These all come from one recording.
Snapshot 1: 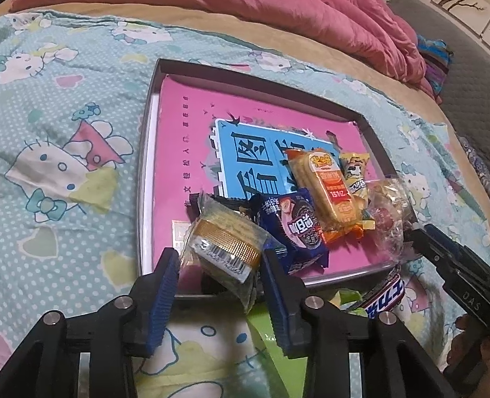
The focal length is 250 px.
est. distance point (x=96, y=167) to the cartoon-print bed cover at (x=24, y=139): 8 centimeters
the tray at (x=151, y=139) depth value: 19 centimeters
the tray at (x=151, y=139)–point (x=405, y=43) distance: 114 centimeters
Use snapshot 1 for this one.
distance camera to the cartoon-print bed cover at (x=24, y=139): 14 centimeters
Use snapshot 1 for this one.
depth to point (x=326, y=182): 22 centimeters
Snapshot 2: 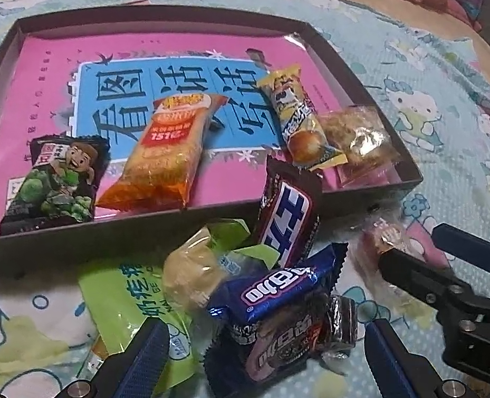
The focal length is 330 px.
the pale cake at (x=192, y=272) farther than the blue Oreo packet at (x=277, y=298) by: 2 centimeters
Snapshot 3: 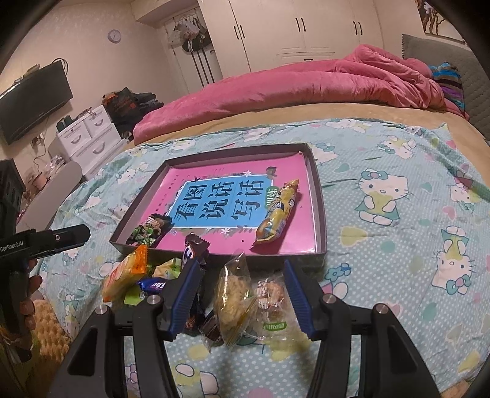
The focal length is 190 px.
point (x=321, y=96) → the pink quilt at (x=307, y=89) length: 6 centimeters
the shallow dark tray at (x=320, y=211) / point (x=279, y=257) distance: 8 centimeters
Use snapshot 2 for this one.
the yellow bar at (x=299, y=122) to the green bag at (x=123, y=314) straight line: 17 centimeters
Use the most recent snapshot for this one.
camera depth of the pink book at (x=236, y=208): 27 centimeters
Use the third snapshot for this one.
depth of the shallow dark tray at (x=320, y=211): 21 centimeters
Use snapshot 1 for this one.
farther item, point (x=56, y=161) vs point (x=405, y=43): point (x=405, y=43)
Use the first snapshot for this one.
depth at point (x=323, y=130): 32 centimeters
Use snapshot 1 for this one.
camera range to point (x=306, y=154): 23 centimeters
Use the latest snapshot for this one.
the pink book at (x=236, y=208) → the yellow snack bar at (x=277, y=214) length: 8 centimeters
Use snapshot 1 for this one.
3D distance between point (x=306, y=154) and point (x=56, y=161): 22 centimeters
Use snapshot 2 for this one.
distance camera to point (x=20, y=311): 13 centimeters
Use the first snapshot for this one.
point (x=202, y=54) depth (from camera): 31 centimeters
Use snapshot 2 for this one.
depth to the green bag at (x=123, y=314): 13 centimeters
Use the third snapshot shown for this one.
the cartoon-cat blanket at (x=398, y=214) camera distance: 19 centimeters
